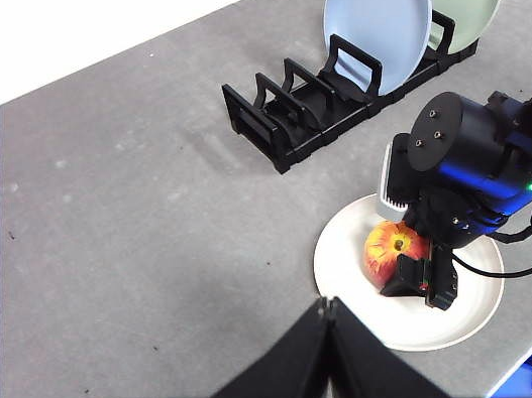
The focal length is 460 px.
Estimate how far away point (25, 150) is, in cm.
66.1
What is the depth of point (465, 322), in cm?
46.3
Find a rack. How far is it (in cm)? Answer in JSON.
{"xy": [306, 117], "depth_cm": 59.4}
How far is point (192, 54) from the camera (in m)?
0.783
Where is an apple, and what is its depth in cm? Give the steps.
Position in the image: (392, 239)
Edge pixels: (363, 266), (414, 232)
Size in pixels = √((414 - 363)² + (266 - 232)²) = 61 px
Physical size ≈ 6.7 cm
Depth = focal length · physical size / size in pixels = 460 · 6.7 / 61 = 50.5 cm
